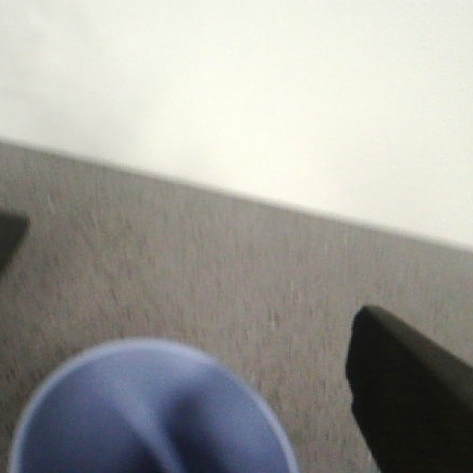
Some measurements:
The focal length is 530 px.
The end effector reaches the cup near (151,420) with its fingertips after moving 0.9cm to the left, 8.7cm down and 7.2cm forward.
